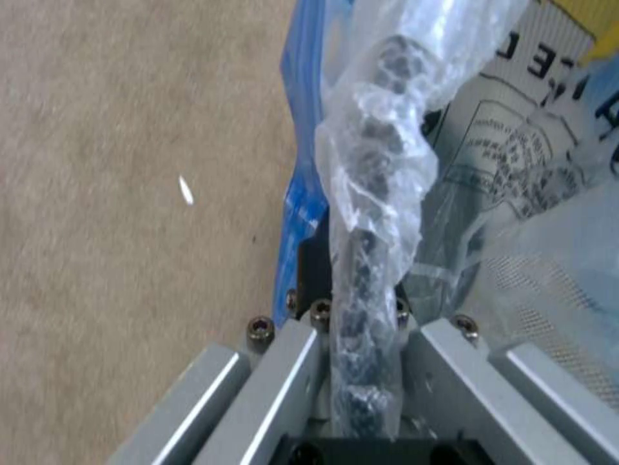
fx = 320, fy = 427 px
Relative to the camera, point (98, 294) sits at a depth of 37.2 centimetres.
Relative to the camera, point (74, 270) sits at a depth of 36.7 centimetres.
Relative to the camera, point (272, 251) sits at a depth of 43.2 centimetres.
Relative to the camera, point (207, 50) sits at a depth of 42.5 centimetres.
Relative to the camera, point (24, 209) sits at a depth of 35.9 centimetres.
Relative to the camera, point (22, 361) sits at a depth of 34.7 centimetres.
